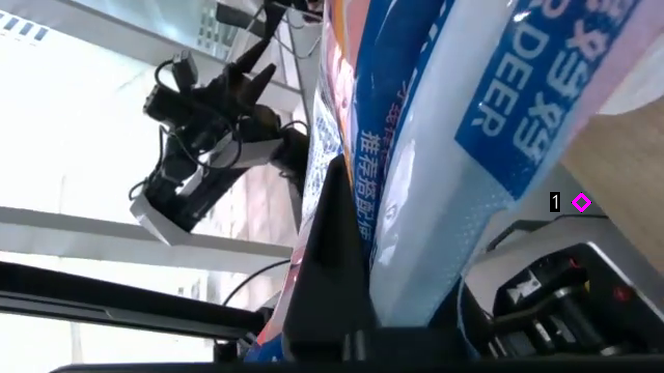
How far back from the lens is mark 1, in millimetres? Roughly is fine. About 377 mm from the camera.
